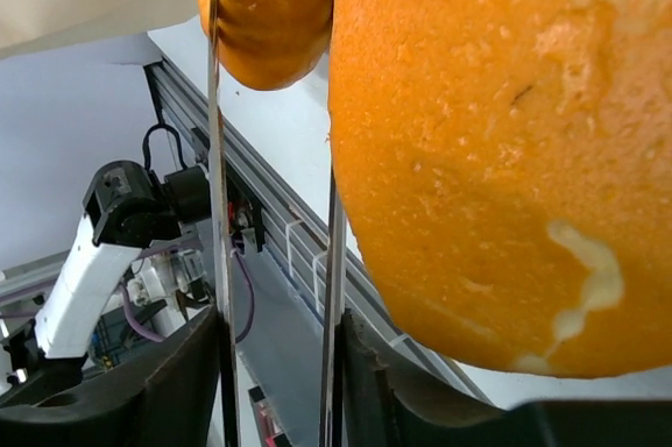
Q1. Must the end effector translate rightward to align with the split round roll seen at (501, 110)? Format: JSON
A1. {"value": true}

